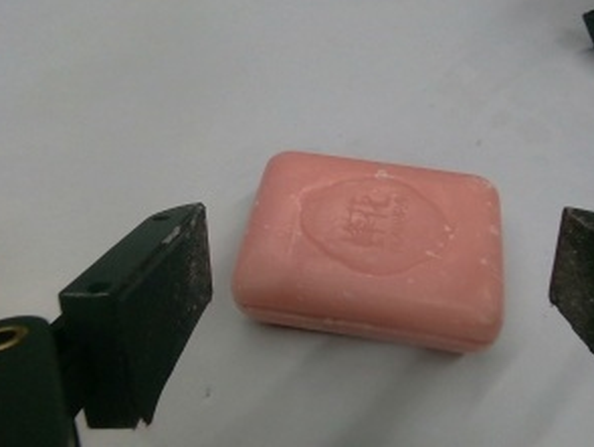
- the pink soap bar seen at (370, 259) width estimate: 5 cm
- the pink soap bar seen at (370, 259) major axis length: 7 cm
